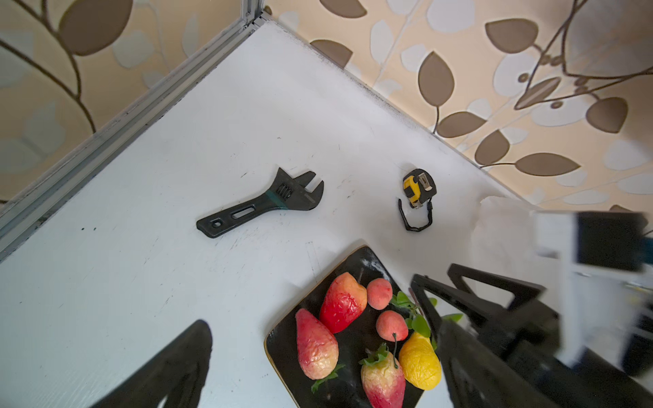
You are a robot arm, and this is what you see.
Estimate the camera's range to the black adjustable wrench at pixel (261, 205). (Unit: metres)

0.342 metres

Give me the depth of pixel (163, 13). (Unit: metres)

0.351 metres

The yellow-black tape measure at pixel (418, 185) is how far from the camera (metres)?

0.444 metres

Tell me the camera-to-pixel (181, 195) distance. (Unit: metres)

0.318 metres

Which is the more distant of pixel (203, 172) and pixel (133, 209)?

Pixel (203, 172)

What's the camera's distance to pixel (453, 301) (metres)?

0.185 metres

